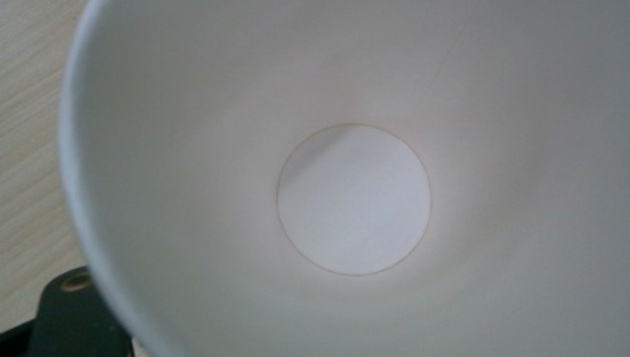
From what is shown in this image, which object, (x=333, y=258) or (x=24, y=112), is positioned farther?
(x=24, y=112)

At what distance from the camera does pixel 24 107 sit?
0.495 ft

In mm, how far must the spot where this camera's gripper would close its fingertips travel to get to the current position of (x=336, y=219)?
8

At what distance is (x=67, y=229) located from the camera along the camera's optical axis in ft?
0.444

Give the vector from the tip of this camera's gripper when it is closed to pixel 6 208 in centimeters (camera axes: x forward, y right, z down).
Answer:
(2.5, -14.3, 0.6)

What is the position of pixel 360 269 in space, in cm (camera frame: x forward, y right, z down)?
(10.8, 1.5, 3.1)

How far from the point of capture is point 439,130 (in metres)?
0.107

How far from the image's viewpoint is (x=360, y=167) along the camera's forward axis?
12.4 cm

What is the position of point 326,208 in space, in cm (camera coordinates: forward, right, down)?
(11.9, 0.4, 1.1)

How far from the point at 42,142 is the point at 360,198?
0.146 metres

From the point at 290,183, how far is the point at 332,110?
0.101 feet

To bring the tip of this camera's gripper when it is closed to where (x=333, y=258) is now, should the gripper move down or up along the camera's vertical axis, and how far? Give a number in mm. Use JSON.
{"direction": "down", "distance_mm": 19}

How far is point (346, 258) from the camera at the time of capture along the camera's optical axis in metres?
0.110

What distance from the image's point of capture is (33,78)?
15.5cm

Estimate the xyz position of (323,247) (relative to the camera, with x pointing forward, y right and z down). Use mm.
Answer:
(111, 3, 24)

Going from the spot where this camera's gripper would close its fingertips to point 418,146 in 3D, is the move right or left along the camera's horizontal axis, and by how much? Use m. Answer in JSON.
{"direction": "right", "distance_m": 0.029}

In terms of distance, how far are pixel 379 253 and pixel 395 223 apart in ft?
0.041

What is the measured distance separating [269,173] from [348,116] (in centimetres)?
3.9

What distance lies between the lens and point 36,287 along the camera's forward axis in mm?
130

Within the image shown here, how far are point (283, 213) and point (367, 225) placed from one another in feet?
0.100

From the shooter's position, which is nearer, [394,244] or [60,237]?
[394,244]

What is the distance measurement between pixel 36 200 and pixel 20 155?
0.024 m

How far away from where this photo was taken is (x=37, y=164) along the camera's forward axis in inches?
5.65

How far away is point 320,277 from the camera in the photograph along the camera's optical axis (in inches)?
3.69
